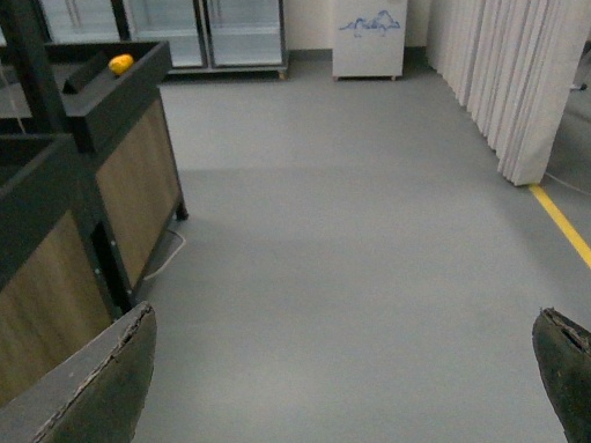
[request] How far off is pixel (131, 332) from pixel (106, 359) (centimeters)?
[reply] roughly 0.8 cm
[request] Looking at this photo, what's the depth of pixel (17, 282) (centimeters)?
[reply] roughly 82.9 cm
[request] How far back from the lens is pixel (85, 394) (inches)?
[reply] roughly 2.9 in
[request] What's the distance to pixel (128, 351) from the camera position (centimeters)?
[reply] roughly 8.5 cm
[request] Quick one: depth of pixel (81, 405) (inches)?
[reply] roughly 2.8 in
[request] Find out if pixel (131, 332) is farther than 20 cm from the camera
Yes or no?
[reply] no
